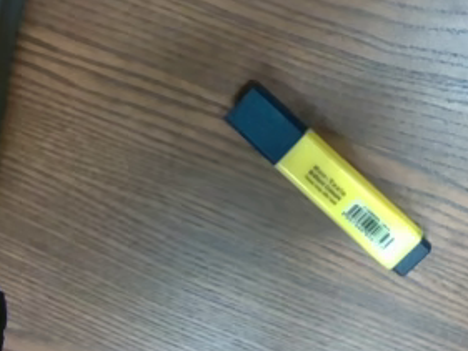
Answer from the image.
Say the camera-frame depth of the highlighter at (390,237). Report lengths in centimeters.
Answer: 25.4cm
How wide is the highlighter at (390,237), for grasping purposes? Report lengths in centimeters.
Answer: 2.4cm
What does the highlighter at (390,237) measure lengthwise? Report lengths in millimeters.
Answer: 115mm
